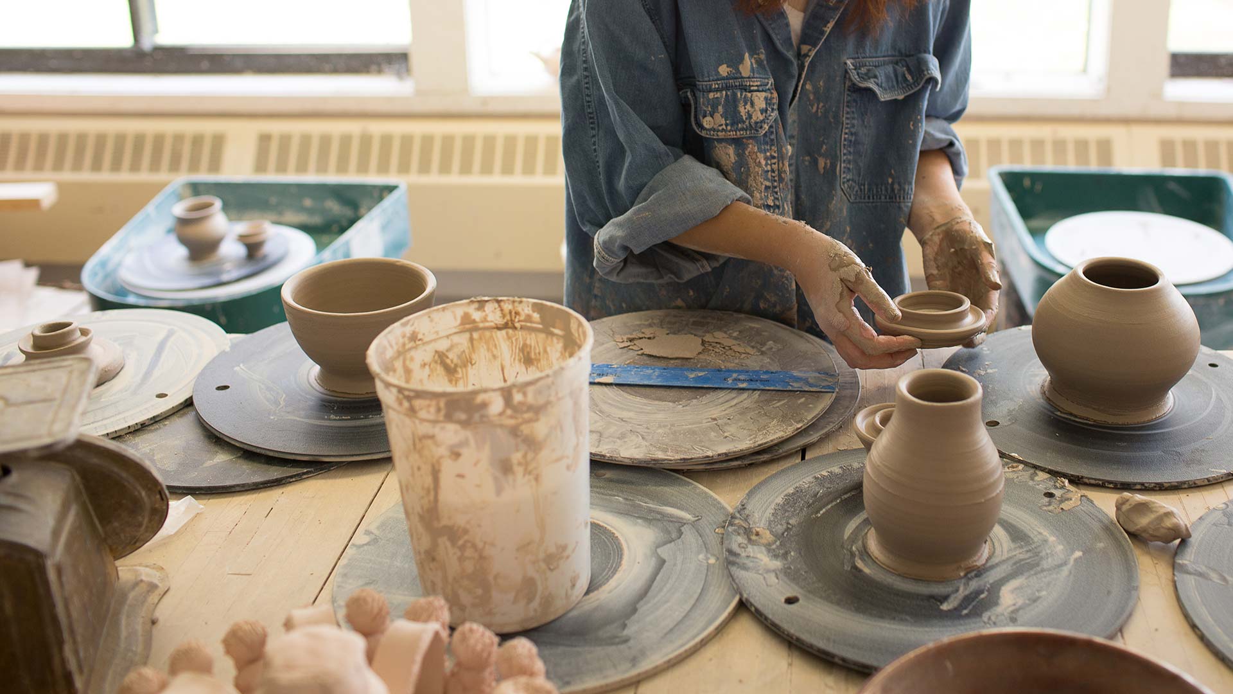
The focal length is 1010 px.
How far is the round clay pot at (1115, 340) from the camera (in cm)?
133.9
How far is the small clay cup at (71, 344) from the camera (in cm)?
151.7
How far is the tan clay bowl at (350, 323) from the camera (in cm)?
149.2
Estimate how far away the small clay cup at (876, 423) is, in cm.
126.5
